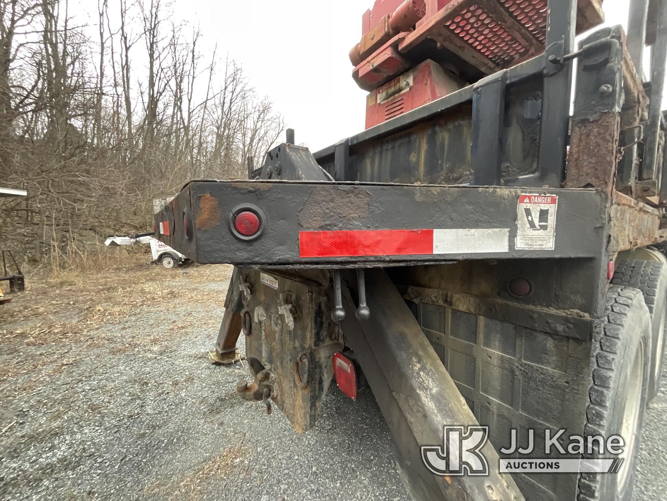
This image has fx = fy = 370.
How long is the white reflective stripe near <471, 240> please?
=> I'd say 16.3 cm.
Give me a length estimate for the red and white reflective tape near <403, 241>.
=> It comes to about 43.5 cm.
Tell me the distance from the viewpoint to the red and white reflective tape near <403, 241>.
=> Its depth is about 76.2 cm.
